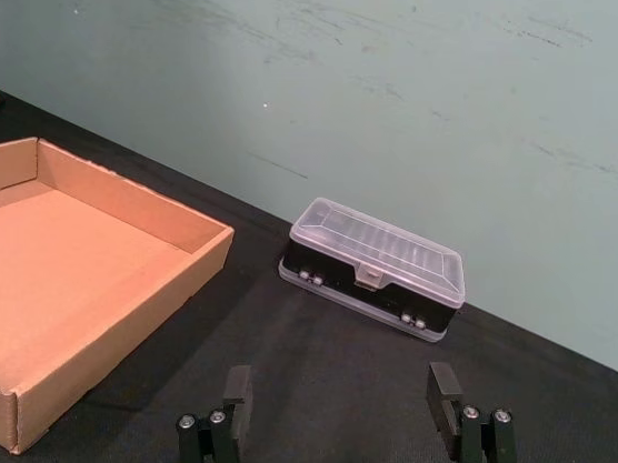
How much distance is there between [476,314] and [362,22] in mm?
444

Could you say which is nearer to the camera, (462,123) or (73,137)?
(73,137)

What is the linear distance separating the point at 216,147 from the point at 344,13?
12.41 inches

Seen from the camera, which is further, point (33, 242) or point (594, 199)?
point (594, 199)

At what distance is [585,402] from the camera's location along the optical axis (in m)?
0.377

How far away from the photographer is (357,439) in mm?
269

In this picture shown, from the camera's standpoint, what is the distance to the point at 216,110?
2.501 ft

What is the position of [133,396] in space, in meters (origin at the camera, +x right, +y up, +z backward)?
(-0.098, -0.093, -0.244)

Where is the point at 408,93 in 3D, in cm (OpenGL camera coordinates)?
(14.8, 20.5, -64.7)

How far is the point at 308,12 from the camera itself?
653 millimetres

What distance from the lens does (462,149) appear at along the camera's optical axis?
0.650 m

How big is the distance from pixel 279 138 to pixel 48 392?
596mm

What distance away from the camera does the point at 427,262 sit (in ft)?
1.296

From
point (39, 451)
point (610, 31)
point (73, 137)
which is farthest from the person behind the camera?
point (610, 31)

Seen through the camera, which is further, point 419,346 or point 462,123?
point 462,123

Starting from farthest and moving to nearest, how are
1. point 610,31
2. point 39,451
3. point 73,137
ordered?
point 610,31, point 73,137, point 39,451

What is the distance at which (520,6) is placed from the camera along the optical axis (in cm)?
56.3

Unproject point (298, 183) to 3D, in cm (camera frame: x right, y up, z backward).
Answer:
(-1.8, 8.3, -76.2)

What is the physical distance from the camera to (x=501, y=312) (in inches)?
28.47

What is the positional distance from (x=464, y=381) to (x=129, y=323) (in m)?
0.257

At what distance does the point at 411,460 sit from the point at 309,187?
538 mm

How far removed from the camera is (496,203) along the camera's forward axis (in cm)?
66.2

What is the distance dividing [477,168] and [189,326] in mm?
509
